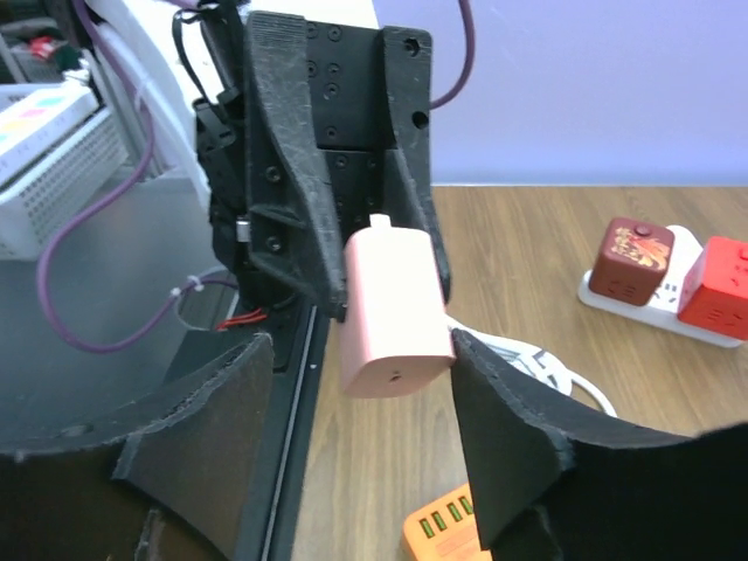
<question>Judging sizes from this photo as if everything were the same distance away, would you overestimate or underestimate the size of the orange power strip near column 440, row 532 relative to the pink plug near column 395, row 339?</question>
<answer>underestimate</answer>
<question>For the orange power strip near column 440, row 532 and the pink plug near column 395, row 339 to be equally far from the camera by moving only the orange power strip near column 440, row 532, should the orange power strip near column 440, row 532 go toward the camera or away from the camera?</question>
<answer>toward the camera</answer>
